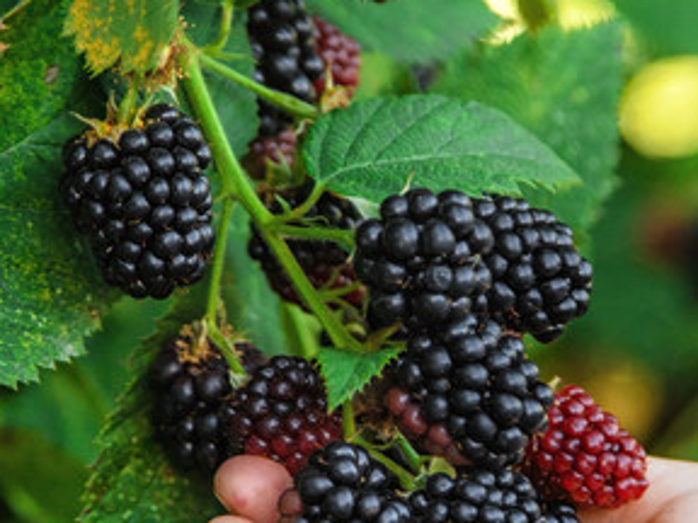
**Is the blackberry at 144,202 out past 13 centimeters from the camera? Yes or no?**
Yes.

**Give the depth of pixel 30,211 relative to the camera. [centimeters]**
32.8 centimeters.

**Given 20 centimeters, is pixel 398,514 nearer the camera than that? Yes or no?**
No.

